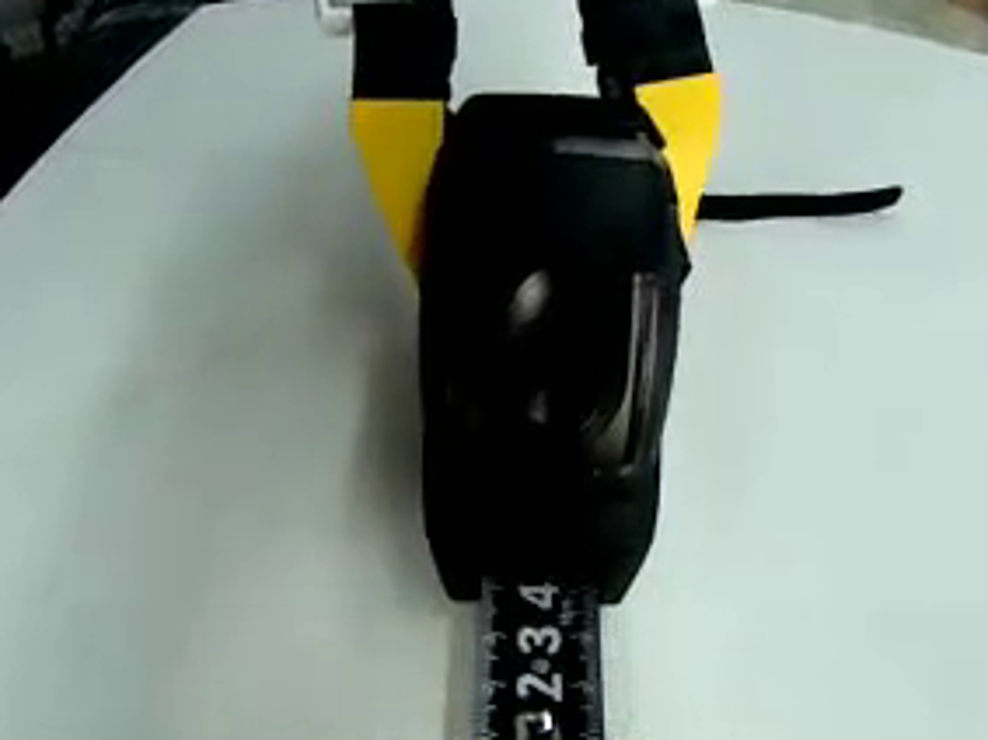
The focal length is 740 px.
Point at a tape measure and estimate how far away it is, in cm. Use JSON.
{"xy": [542, 720], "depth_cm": 12.0}
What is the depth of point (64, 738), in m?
0.123
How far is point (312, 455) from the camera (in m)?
0.178
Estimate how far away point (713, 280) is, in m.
0.234
